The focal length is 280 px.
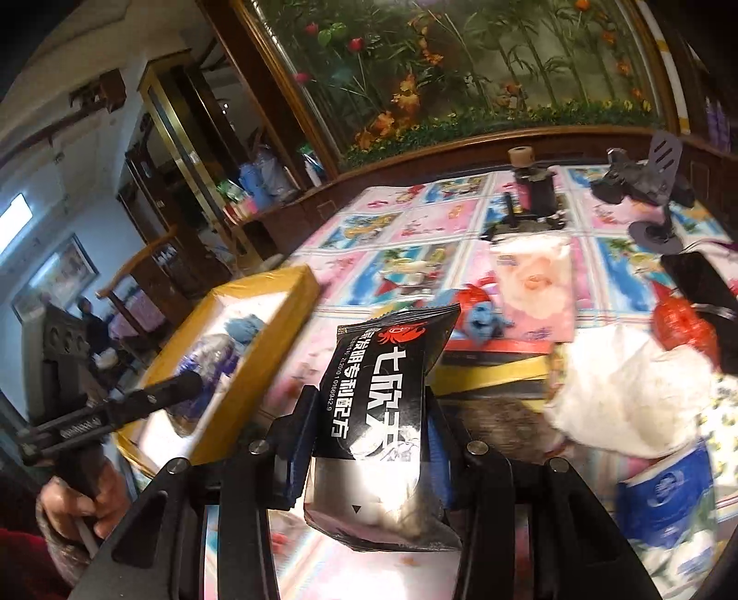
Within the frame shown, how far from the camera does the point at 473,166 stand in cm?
106.7

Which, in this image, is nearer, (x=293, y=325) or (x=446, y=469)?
(x=446, y=469)

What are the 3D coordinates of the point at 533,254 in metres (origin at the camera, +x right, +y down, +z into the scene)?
(0.102, -0.039, 0.147)

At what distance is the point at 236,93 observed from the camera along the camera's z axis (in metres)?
2.840

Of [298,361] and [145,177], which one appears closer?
[298,361]

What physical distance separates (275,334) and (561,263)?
277 millimetres

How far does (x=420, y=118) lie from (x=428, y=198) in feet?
2.969

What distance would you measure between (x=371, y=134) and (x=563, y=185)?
1.186 m

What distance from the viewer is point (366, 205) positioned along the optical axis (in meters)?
0.606

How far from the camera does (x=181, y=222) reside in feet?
9.961

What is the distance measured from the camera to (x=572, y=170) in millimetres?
381

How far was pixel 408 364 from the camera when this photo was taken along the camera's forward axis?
11.2cm

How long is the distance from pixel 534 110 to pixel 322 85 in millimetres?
1068

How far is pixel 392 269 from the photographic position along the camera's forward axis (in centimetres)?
35.9

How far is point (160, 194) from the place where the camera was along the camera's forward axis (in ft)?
9.159

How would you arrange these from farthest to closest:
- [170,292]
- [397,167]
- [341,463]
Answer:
[397,167]
[170,292]
[341,463]

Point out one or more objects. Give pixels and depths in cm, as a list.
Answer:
- dark carved wooden cabinet [286,153]: 146.0 cm

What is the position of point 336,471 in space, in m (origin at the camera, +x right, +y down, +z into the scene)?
(-0.010, 0.057, 0.095)
